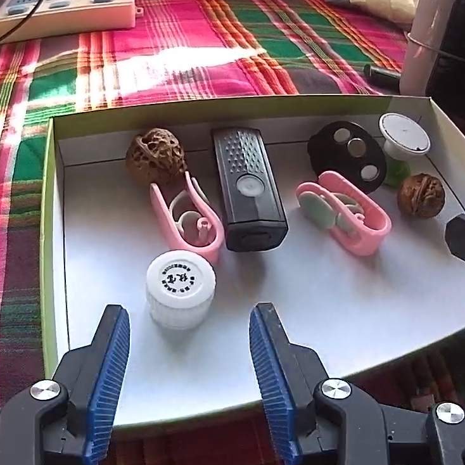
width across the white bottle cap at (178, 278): 2.6 cm
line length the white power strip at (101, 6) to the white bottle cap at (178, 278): 27.8 cm
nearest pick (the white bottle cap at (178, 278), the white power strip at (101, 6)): the white bottle cap
